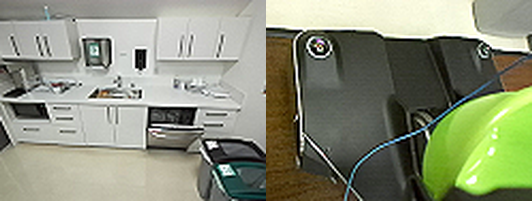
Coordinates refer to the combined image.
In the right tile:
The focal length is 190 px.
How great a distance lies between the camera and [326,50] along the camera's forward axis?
443 mm

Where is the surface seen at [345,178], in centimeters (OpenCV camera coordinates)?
(-10.9, 15.9, 39.1)

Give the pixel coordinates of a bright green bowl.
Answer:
(498, 137)

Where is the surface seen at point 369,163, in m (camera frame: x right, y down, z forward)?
(-0.065, 0.136, 0.415)

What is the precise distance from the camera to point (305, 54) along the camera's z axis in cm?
42.9

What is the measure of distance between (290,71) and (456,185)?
43.1cm

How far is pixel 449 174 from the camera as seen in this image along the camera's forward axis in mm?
139

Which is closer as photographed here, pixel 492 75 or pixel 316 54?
pixel 316 54

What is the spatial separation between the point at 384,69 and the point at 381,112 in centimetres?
11.5

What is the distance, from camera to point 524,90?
130 millimetres

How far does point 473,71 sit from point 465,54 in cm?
6.3

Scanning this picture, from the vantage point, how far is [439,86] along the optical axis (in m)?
0.603

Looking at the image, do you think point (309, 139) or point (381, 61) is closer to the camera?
point (309, 139)

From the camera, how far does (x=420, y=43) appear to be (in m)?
0.638

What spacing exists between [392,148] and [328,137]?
142 mm

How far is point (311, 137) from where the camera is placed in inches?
15.38

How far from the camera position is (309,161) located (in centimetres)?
41.0

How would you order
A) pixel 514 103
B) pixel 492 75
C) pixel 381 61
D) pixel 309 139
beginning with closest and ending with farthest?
pixel 514 103
pixel 309 139
pixel 381 61
pixel 492 75
